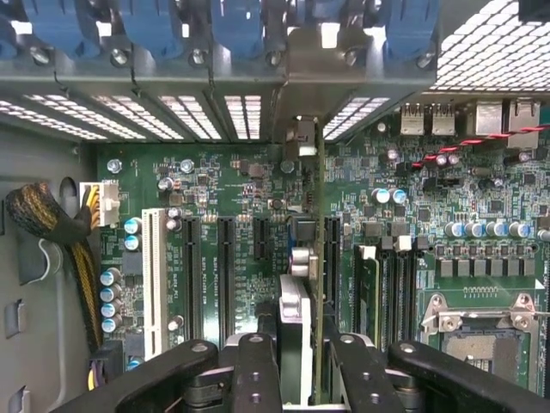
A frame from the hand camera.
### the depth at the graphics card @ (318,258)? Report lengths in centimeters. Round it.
13cm

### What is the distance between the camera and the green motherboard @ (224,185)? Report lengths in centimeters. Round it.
20cm

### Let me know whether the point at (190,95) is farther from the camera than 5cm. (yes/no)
yes

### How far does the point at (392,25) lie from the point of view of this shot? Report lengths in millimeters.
79mm

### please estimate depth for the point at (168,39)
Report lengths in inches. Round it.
3in

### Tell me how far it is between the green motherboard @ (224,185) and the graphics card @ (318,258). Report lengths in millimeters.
91mm

